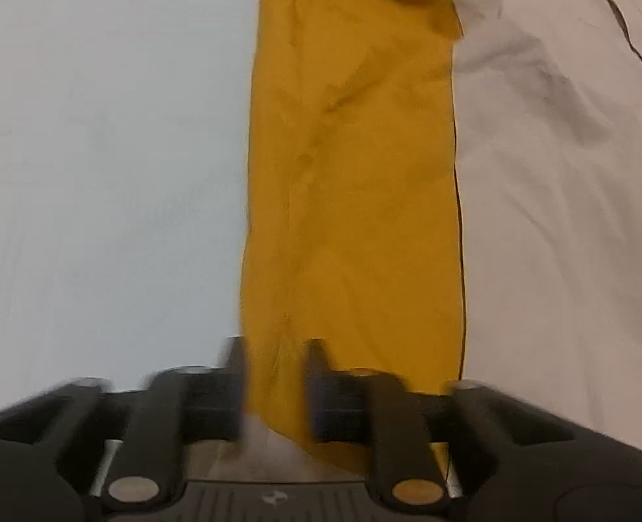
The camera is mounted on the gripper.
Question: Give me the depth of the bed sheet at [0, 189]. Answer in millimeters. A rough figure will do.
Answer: About 201 mm

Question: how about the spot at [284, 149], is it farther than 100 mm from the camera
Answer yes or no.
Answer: Yes

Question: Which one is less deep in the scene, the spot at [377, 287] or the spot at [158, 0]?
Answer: The spot at [377, 287]

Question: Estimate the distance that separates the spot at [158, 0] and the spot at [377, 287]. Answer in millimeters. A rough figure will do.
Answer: About 210 mm

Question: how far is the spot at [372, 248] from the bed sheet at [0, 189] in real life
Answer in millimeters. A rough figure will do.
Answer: About 184 mm

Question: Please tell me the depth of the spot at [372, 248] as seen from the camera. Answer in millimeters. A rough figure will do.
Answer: About 207 mm

